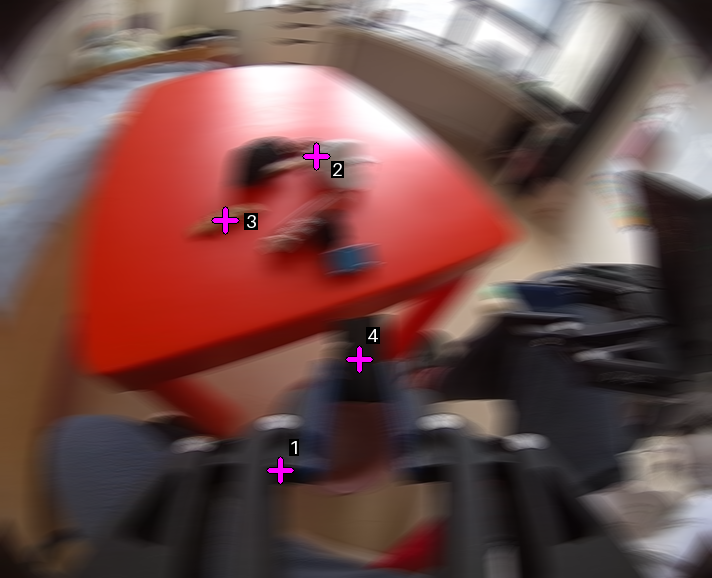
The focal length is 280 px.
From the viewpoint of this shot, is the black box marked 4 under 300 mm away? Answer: yes
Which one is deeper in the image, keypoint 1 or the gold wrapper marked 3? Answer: the gold wrapper marked 3
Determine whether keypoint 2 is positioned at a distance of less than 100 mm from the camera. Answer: no
